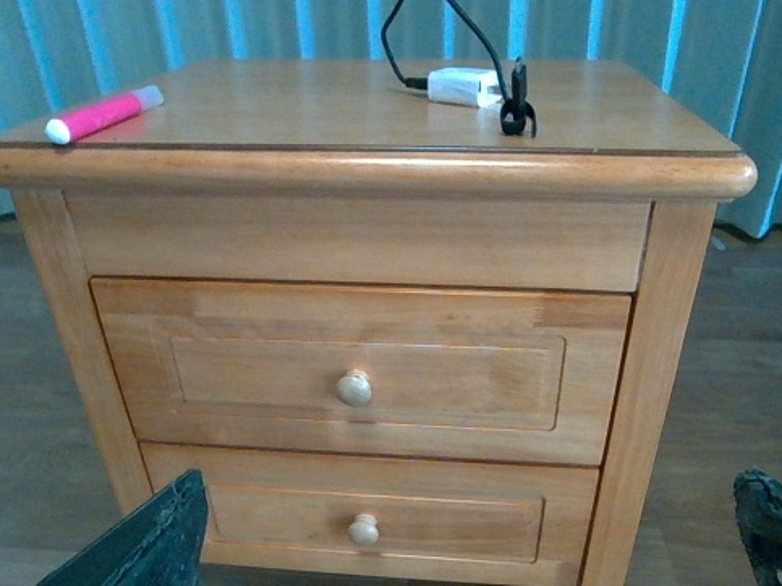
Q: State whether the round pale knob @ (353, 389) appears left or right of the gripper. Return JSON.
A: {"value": "left"}
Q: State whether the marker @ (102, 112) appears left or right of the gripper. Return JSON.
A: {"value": "left"}
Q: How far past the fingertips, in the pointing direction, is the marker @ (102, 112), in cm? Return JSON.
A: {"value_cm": 37}
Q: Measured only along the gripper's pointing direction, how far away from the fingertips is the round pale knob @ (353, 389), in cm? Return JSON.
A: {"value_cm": 30}
